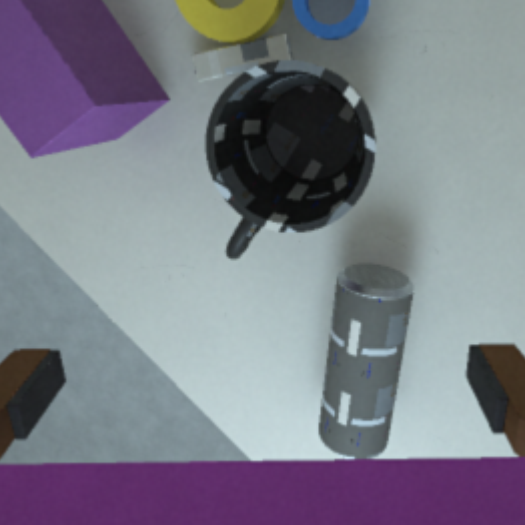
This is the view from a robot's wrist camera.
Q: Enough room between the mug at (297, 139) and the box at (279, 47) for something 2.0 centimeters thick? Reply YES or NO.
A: NO
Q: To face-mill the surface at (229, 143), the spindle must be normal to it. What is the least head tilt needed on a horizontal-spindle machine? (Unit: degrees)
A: 2°
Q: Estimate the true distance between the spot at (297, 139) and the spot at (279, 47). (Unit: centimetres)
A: 6.2 centimeters
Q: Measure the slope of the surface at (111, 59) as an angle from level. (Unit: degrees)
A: 90°
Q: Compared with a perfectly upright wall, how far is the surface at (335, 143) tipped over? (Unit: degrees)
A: 90°
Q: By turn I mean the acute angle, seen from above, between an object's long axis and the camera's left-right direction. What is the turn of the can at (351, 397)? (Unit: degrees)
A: 86°
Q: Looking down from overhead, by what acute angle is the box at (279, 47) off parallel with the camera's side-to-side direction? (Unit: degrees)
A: 12°
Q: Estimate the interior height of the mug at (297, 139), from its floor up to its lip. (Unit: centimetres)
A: 9.1 centimeters
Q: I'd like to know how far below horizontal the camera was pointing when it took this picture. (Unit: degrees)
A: 66°
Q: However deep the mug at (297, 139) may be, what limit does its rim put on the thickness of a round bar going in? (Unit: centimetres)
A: 8.0 centimeters
